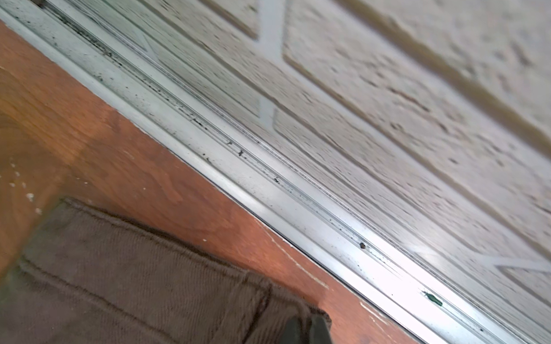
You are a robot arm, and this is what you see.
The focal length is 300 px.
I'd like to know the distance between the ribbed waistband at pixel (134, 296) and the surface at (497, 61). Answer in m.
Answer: Close to 0.211 meters.
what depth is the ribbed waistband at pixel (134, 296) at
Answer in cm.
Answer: The ribbed waistband at pixel (134, 296) sits about 19.7 centimeters away.
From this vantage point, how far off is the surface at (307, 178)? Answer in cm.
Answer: Approximately 26.4 centimeters.
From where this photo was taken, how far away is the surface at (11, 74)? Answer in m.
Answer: About 0.225 meters.
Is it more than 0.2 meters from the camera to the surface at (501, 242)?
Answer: no
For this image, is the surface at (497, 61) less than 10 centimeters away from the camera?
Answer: yes
